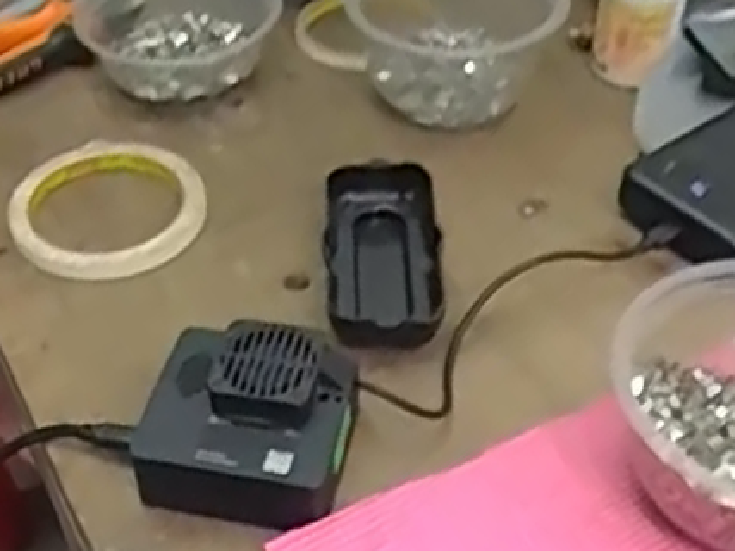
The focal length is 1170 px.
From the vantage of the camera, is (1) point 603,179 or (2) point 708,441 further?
(1) point 603,179

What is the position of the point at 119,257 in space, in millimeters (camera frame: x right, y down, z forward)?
(-118, -9, 551)

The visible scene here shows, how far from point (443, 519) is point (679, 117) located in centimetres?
29.1

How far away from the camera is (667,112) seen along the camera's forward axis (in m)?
0.634

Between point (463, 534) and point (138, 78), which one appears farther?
point (138, 78)

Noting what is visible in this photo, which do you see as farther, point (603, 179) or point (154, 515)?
point (603, 179)

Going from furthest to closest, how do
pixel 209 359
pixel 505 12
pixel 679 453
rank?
pixel 505 12 → pixel 209 359 → pixel 679 453

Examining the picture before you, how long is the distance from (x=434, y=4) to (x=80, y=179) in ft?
0.724

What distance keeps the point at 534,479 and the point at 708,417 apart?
69 millimetres

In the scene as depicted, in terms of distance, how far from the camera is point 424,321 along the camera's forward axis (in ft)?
1.653

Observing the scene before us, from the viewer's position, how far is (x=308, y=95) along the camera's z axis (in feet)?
2.147

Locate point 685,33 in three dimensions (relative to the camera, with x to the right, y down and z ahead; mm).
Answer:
(173, -132, 660)

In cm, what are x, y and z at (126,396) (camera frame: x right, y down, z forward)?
(-10.9, 5.5, 52.1)

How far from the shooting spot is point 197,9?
678 mm

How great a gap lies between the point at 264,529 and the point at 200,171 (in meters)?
0.226

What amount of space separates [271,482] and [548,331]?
16.9 centimetres

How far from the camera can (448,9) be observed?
26.25 inches

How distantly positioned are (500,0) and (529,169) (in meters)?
0.116

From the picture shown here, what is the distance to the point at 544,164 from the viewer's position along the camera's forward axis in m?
0.611

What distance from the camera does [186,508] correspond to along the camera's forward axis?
1.477 feet

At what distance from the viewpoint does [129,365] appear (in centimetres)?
51.9

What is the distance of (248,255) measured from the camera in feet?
1.863

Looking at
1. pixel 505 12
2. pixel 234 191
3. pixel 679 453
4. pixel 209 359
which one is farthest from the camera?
pixel 505 12
